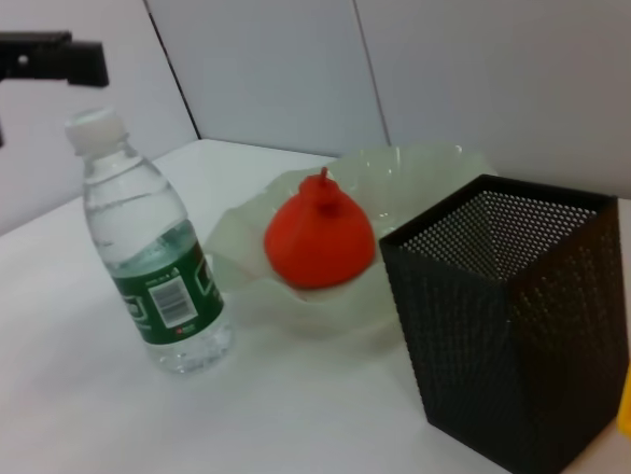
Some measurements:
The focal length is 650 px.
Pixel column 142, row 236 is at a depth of 0.40 m.
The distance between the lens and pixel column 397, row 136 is 0.64 m.
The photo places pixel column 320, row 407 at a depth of 0.38 m.
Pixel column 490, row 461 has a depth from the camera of 0.31 m.
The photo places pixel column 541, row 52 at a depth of 0.47 m.
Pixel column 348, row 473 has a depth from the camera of 0.33 m.
